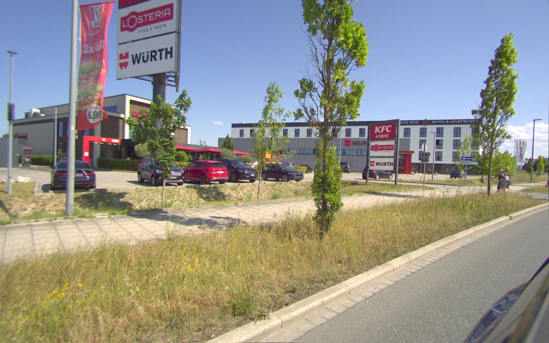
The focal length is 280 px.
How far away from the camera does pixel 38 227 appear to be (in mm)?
5606

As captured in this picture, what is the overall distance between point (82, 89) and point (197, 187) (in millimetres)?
8962

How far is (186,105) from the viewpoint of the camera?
12.2m

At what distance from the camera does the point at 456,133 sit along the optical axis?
7631 cm

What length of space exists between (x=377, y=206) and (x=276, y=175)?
1507 cm

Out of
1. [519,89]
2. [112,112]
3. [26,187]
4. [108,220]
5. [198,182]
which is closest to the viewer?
[108,220]

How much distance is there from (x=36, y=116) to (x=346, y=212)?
2356 inches

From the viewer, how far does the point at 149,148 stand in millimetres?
11614

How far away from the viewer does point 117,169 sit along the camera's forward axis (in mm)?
31592

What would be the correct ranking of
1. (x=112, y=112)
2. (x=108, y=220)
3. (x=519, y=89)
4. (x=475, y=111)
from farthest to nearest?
(x=112, y=112) → (x=475, y=111) → (x=519, y=89) → (x=108, y=220)

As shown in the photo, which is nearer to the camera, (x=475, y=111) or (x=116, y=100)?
(x=475, y=111)

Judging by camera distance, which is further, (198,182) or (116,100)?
(116,100)

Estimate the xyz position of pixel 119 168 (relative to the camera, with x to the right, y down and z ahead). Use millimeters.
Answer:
(-17137, 56, 32203)

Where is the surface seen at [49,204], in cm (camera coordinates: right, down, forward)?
(-919, 145, 1180)

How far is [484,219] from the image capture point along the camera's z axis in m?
7.70

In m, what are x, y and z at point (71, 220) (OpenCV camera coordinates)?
(-4.37, 1.11, 6.23)

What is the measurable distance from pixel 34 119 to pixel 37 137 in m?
3.00

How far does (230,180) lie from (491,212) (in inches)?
705

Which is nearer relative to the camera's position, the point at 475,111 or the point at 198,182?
the point at 475,111

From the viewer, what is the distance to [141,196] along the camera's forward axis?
1437 centimetres

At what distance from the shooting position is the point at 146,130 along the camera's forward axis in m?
12.0

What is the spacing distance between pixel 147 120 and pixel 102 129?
28.9 meters

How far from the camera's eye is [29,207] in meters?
11.3
